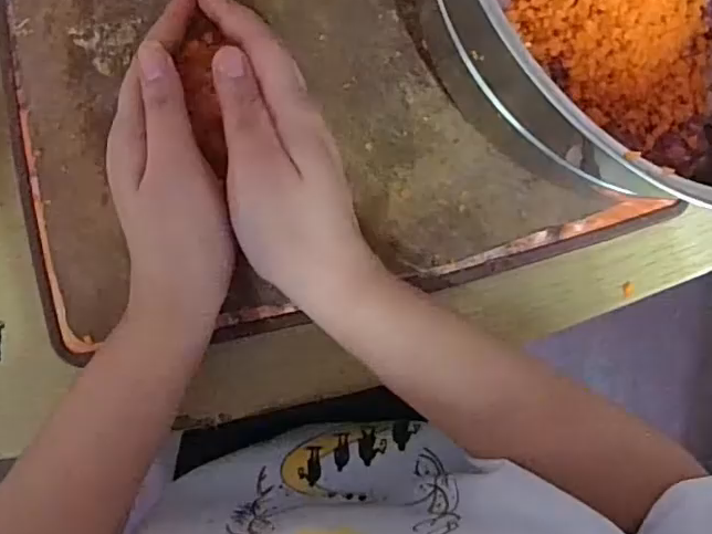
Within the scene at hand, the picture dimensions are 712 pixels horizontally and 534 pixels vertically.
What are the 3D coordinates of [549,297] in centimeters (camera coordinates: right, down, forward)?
(10.9, 2.0, 37.6)

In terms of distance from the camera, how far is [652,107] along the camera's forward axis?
1.085 feet

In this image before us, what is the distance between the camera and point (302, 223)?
10.94 inches

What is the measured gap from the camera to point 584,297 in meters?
0.378

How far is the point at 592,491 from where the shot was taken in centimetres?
29.0

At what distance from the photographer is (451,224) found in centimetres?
36.0

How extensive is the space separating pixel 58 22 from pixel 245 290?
184 mm

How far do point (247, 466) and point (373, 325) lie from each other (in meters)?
0.148

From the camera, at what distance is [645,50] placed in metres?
0.309

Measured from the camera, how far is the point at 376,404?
1.307 feet

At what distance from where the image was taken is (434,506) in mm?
331

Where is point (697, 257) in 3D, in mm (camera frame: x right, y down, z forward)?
(210, 2, 380)

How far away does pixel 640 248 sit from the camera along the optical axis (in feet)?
1.226

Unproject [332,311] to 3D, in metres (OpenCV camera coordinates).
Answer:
(-0.010, 0.019, 0.289)
